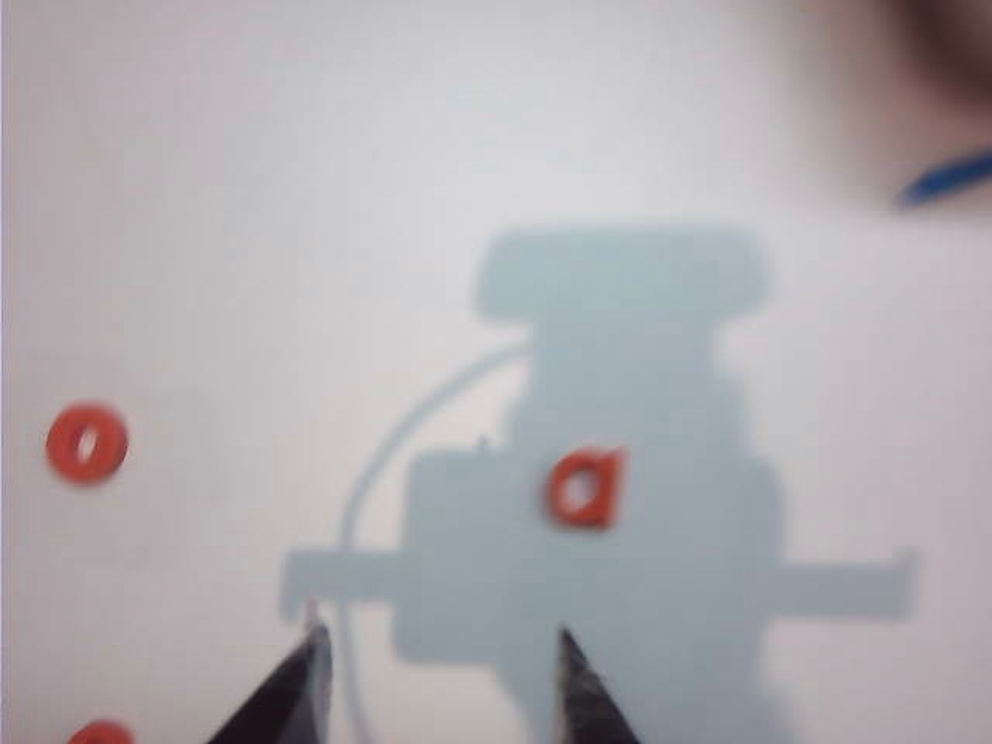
### The gripper must shift which way to line up with the magnet at 84,417, left or right?
Left.

### How far should I advance the hand so its fingertips are level with the magnet at 84,417 (mm)?
122 millimeters.

